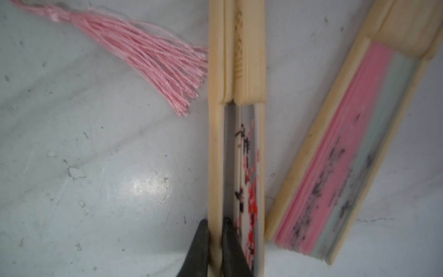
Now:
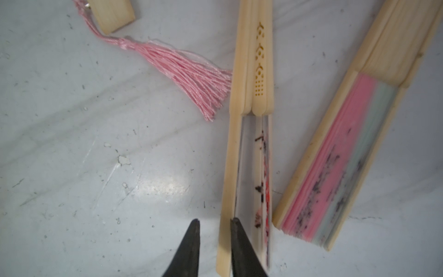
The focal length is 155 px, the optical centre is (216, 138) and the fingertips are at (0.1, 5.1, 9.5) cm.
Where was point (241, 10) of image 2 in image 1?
out of view
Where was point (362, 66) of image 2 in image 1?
[376, 31]
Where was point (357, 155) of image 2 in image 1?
[366, 148]
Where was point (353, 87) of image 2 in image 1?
[364, 61]
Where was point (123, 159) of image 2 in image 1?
[75, 171]
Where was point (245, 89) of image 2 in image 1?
[223, 70]
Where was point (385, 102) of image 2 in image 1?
[402, 79]
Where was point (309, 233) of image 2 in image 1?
[308, 245]
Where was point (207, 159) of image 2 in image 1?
[184, 164]
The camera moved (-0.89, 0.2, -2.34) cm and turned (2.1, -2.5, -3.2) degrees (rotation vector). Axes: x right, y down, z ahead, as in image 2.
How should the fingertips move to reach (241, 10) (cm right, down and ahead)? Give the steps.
Match in image 1: out of view, so can't triangulate
Estimated depth ≈ 8.9 cm
Right of the camera ≈ 1.5 cm
Down from the camera ≈ -6.9 cm
Offset = (right, down, depth) - fingertips = (1.5, -6.9, 8.9) - (0.1, 5.1, 9.5) = (1.4, -12.0, -0.6) cm
Would the fingertips close on that exact spot? no
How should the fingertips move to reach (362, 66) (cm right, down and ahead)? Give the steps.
Match in image 1: (376, 31)
Lens distortion: small
With the camera's turn undone = (376, 31) rotated by (-2.1, 2.5, 3.2) degrees = (392, 44)
Shift in x = 392 - 362 = 30 px
Pixels from centre = 392 - 216 = 176 px
Depth = (focal length * move right - pixels from centre * move ahead) / shift = (155 * (-0.89) - 176 * (-2.34)) / 30 = (-137.95 - (-411.84)) / 30 = 273.89 / 30 = 9.1 cm
Right of the camera ≈ 8.6 cm
Down from the camera ≈ -4.0 cm
Offset = (right, down, depth) - fingertips = (8.6, -4.0, 9.1) - (0.1, 5.1, 9.5) = (8.5, -9.1, -0.4) cm
Would the fingertips close on that exact spot? no
